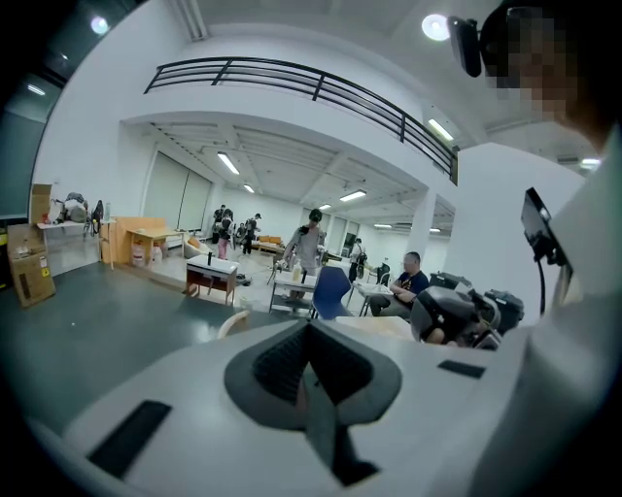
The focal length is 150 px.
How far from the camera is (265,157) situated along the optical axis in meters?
2.977

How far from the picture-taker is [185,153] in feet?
9.448

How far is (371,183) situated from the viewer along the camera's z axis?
3123 mm

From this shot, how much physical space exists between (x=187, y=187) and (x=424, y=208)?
617.3 cm

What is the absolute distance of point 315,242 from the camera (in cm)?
222.4

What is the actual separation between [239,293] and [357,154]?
2989 mm

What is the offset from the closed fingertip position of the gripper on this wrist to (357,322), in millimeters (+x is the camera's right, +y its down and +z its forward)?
(307, 427, 750)

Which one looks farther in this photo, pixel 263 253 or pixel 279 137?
pixel 263 253

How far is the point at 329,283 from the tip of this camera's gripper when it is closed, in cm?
146.3

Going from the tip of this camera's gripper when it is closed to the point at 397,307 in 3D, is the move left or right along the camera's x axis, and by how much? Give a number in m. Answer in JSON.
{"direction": "right", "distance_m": 1.017}

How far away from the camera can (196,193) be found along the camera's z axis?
14.051ft

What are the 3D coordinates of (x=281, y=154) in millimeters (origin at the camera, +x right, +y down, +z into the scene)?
(-566, -1978, 2742)

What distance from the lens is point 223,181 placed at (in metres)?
4.958

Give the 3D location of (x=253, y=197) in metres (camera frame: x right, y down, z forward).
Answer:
(-2.136, -1.988, 5.307)

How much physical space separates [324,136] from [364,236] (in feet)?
16.602

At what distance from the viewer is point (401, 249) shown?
16.205 ft

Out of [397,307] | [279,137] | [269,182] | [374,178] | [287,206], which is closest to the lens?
[397,307]

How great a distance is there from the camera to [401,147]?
5.550 feet

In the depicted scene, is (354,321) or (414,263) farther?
(414,263)

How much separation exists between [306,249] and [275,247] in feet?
11.771

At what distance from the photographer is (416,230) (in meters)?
2.121

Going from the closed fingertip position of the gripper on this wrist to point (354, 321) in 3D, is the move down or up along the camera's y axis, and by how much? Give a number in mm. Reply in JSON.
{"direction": "down", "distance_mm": 423}

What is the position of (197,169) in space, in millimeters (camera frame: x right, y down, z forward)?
(-3536, -2547, 3686)

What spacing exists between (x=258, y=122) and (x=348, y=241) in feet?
16.923

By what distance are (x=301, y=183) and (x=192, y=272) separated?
12.555ft

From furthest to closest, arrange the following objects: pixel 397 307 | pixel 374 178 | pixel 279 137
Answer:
1. pixel 374 178
2. pixel 279 137
3. pixel 397 307

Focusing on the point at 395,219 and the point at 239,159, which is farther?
the point at 395,219
